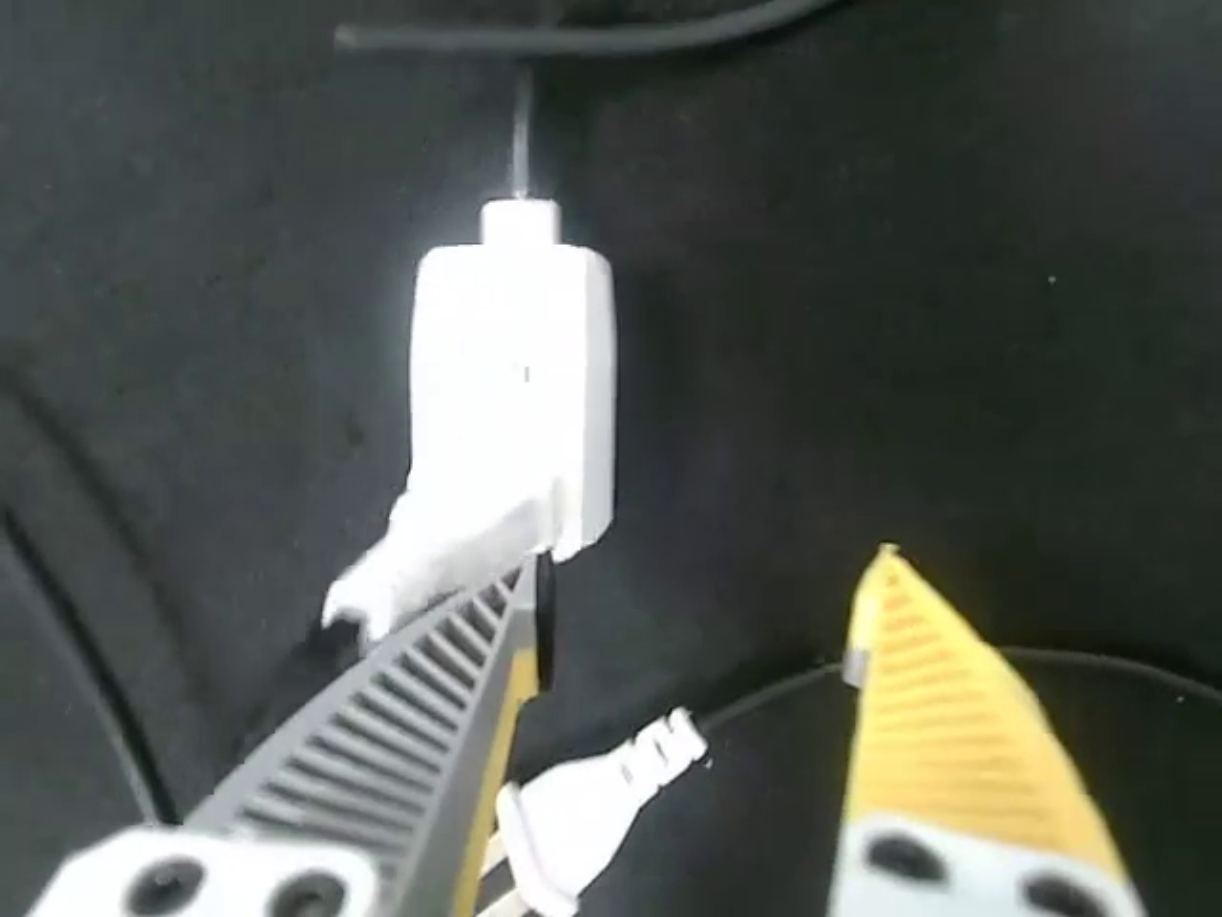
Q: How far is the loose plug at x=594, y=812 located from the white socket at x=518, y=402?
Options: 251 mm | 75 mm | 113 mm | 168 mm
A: 75 mm
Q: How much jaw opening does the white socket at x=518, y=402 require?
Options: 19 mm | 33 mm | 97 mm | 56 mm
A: 33 mm
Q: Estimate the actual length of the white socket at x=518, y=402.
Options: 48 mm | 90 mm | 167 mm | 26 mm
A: 48 mm
